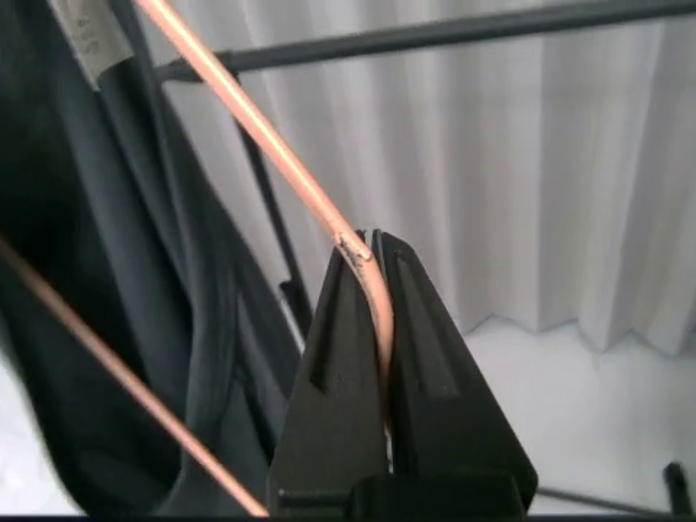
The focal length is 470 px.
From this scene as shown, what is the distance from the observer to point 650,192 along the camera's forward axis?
1067 millimetres

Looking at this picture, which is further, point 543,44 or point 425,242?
point 425,242

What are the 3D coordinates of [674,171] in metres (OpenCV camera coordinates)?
(0.710, -0.194, 1.031)

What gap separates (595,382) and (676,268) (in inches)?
14.64

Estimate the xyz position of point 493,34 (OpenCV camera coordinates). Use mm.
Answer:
(135, -211, 438)

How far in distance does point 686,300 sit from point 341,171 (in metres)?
0.958

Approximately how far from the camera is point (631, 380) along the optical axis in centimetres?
130.1

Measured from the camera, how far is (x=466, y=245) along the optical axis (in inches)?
53.61

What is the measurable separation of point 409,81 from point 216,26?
48.0cm

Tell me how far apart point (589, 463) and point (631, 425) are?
156mm

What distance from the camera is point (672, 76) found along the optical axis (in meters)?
0.905

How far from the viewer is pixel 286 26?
1.085m

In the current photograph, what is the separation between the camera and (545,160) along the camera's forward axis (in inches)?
43.71

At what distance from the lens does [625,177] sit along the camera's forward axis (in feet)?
3.470

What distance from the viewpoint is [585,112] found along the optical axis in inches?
40.23

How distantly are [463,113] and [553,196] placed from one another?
0.309 m

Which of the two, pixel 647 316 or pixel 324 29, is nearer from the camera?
pixel 324 29

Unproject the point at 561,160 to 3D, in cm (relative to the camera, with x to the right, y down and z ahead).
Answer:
(50.0, -23.6, 110.9)

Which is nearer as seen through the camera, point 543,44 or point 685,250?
point 543,44

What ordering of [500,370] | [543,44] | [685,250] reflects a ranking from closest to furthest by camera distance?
[543,44], [685,250], [500,370]

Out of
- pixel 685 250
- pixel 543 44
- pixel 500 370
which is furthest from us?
pixel 500 370

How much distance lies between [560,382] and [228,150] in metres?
1.191

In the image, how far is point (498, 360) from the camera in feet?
4.764
